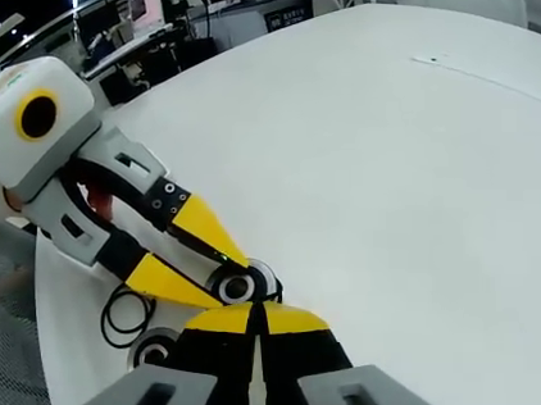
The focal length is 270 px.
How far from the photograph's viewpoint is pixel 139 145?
14.9 cm

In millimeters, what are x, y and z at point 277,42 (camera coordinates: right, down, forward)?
(22, -361, 543)

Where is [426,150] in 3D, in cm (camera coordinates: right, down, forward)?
(13.1, -4.0, 19.8)

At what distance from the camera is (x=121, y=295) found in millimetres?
170

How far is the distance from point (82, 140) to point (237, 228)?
0.400 ft

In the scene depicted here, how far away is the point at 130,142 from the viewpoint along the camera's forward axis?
0.149 meters

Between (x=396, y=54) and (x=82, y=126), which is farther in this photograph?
(x=396, y=54)

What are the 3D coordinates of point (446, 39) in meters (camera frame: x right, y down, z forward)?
(0.360, -0.307, 0.381)

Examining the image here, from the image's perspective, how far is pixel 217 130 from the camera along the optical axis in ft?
1.005

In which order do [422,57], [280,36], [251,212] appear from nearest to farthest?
1. [251,212]
2. [422,57]
3. [280,36]

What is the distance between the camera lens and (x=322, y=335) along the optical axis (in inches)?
3.13

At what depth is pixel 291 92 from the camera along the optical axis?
1.078 feet

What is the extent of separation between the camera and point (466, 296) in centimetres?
11.5

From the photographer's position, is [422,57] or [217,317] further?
[422,57]

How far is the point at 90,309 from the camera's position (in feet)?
0.541

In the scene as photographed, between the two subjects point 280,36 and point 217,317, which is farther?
point 280,36

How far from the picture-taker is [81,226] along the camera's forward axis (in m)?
0.121

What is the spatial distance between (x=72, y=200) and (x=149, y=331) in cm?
8.6

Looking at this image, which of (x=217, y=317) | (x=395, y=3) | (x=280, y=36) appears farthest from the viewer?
(x=395, y=3)

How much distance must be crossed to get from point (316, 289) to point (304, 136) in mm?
153

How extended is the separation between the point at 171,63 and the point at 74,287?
3431 millimetres

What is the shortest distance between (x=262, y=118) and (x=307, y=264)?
7.67 inches

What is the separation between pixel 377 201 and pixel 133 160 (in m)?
0.160
